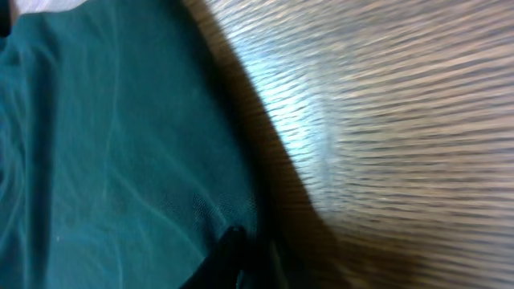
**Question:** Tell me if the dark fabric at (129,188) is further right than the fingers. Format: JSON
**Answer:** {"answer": false}

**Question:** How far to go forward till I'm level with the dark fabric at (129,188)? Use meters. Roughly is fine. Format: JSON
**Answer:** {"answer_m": 0.04}

